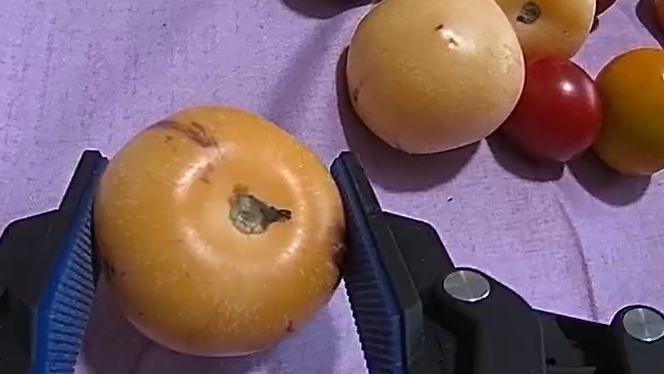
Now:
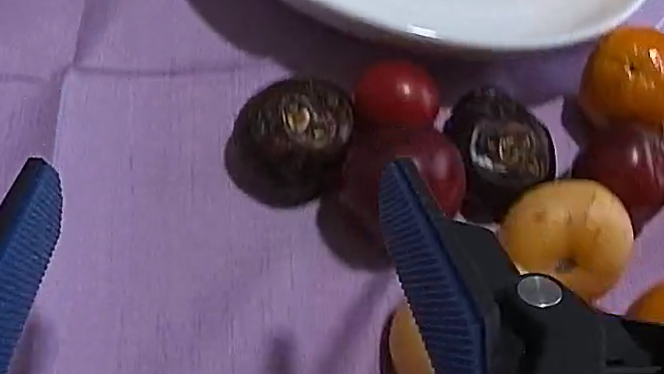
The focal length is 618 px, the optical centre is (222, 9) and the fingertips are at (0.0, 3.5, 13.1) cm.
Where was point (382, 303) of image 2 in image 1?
[335, 48]
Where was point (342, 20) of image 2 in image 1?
out of view
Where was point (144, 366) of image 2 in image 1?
[72, 96]
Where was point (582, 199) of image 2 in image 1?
out of view
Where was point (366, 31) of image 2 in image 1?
out of view
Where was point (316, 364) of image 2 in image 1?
[266, 100]
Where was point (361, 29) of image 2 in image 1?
out of view
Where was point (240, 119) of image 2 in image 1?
out of view
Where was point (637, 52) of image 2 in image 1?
out of view
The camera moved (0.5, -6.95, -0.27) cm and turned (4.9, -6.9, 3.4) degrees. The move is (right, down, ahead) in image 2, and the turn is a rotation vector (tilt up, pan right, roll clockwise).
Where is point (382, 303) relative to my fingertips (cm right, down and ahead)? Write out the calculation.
Same point in image 1: (335, 48)
Lens distortion: too large to triangulate
Depth ~ 17.5 cm
Right of the camera ~ 5.1 cm
Down from the camera ~ 9.3 cm
Offset = (right, down, depth) - fingertips = (5.1, 9.3, 17.5) - (0.0, 3.5, 13.1) = (5.1, 5.8, 4.4) cm
If I closed now, would that point be between the fingertips? no
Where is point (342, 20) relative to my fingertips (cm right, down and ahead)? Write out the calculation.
Same point in image 1: out of view, so can't triangulate
Depth ~ 22.6 cm
Right of the camera = (x - centre x) * depth / focal length = (342 - 222) * 22.6 / 618 = 4.4 cm
Down from the camera = (y - centre y) * depth / focal length = (20 - 9) * 22.6 / 618 = 0.4 cm
Offset = (right, down, depth) - fingertips = (4.4, 0.4, 22.6) - (0.0, 3.5, 13.1) = (4.4, -3.1, 9.5) cm
If I closed now, would that point be between the fingertips? no
